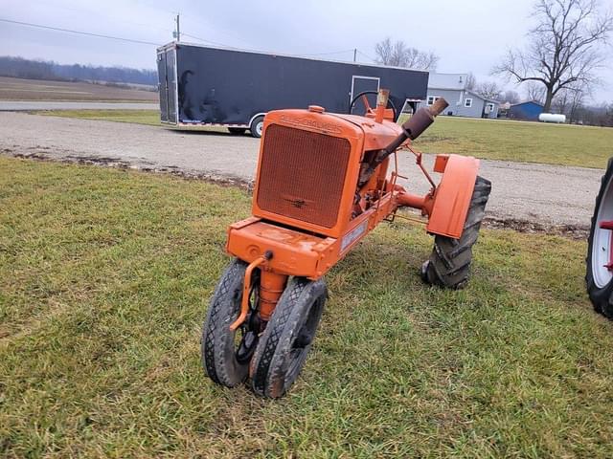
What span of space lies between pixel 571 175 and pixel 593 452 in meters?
10.1

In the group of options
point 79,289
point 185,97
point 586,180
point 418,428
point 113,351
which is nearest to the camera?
point 418,428

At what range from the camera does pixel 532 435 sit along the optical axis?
2.05m

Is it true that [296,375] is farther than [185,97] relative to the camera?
No

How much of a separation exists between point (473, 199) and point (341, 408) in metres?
2.01

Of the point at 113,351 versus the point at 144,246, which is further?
the point at 144,246

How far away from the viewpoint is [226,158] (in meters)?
9.54

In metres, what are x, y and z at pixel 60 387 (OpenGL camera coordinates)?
(-1.25, -0.81, -2.18)

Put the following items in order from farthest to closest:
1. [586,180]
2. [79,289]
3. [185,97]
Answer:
[185,97] → [586,180] → [79,289]

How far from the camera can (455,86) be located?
6638 cm

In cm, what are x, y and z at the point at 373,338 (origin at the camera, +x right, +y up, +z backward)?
(43, -70, -275)

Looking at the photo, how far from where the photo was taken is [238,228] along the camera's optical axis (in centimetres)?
226

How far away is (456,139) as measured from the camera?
17.8 metres

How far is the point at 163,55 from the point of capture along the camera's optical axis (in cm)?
1325

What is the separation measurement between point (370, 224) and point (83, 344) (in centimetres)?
199

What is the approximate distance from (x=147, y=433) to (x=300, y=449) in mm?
695

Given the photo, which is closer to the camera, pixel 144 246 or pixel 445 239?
pixel 445 239

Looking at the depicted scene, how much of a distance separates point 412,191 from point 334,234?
516 centimetres

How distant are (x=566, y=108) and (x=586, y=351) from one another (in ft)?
241

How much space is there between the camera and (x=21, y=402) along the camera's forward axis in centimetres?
207

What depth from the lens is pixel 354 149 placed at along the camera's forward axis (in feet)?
7.43

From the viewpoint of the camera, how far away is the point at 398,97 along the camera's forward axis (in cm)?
1398

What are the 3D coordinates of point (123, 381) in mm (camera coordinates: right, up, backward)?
(-965, -798, -2252)
